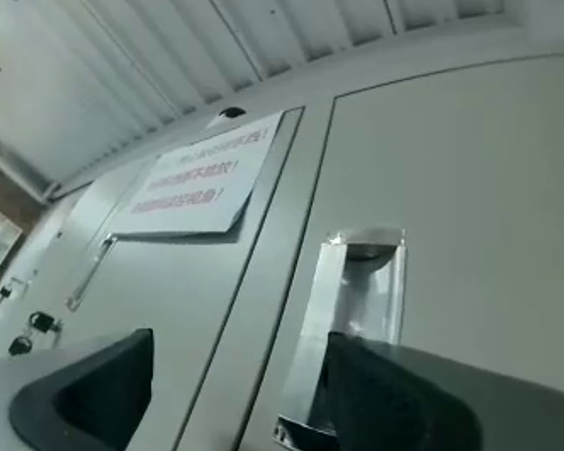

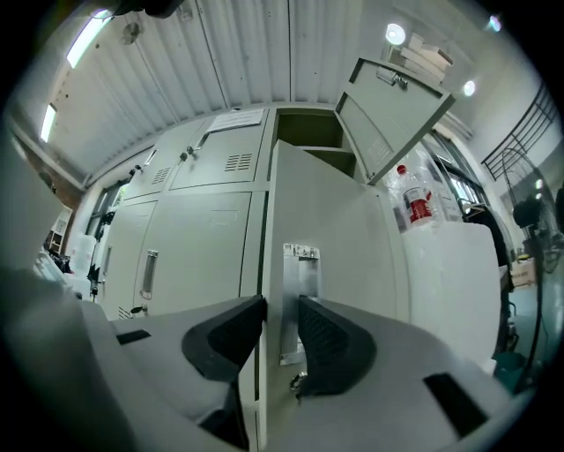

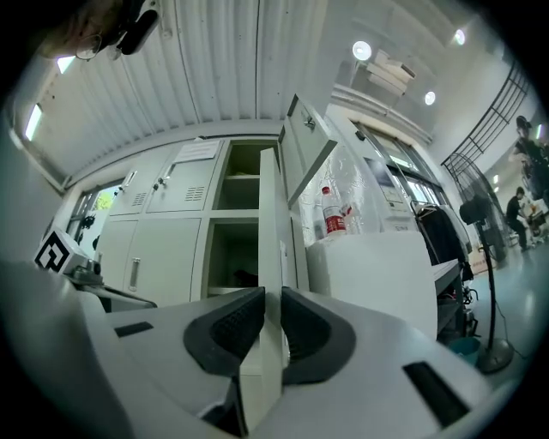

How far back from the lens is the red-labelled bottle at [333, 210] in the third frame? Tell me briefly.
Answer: Somewhere near 0.432 meters.
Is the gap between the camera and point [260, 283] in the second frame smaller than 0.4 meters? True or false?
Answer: True
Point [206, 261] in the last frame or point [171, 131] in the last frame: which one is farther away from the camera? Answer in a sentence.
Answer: It's point [171, 131] in the last frame.
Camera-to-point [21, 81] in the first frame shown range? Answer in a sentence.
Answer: It's about 1.584 meters away.
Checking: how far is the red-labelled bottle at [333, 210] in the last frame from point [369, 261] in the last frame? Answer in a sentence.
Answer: It's about 0.208 meters.
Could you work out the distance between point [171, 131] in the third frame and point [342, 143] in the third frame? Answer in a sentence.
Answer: It comes to 2.307 meters.
